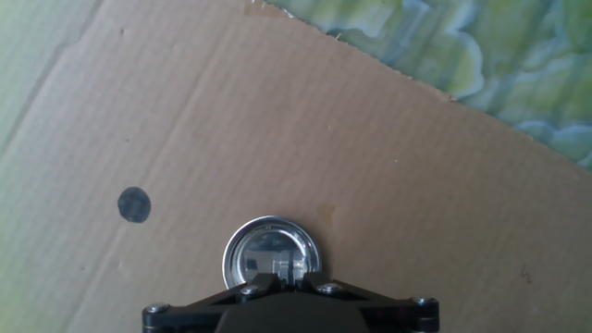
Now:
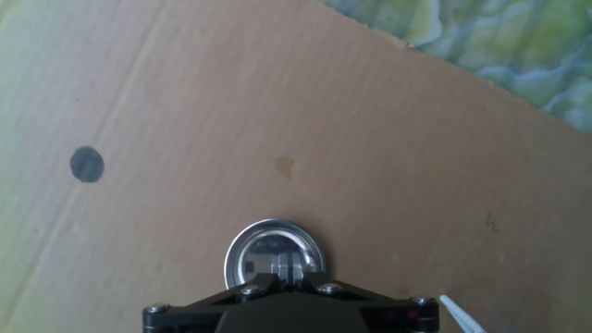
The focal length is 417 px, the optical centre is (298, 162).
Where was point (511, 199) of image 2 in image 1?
[547, 252]
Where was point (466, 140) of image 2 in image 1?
[504, 193]
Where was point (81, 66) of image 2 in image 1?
[132, 109]
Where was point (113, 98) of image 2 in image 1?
[162, 141]
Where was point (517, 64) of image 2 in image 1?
[556, 118]
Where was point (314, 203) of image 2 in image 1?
[354, 250]
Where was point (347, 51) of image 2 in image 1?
[390, 102]
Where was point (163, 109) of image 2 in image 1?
[209, 153]
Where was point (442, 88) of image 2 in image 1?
[482, 141]
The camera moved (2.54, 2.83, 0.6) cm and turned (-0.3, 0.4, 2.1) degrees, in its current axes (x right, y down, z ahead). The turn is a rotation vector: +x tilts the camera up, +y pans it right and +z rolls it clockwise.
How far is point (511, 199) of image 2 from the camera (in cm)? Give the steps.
Match in image 1: (547, 252)
Lens distortion: small
With the camera's turn undone = (547, 252) rotated by (0.3, -0.4, -2.1) degrees = (546, 240)
Shift in y = 240 - 199 = 41 px
Pixels from centre = 240 - 162 = 78 px
Depth = (focal length * move down - pixels from centre * move ahead) / shift = (417 * 2.83 - 78 * 0.6) / 41 = (1180.11 - 46.8) / 41 = 1133.31 / 41 = 27.6 cm
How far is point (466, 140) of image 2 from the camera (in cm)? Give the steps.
Match in image 1: (504, 193)
Lens distortion: small
With the camera's turn undone = (504, 193) rotated by (0.3, -0.4, -2.1) degrees = (501, 183)
Shift in y = 183 - 140 = 43 px
Pixels from centre = 183 - 162 = 21 px
Depth = (focal length * move down - pixels from centre * move ahead) / shift = (417 * 2.83 - 21 * 0.6) / 43 = (1180.11 - 12.6) / 43 = 1167.51 / 43 = 27.2 cm
